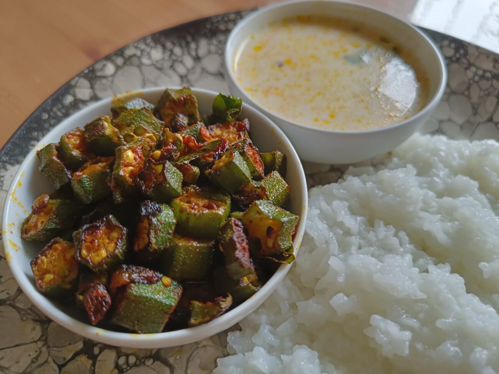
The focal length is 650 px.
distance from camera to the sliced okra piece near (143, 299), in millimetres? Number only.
207
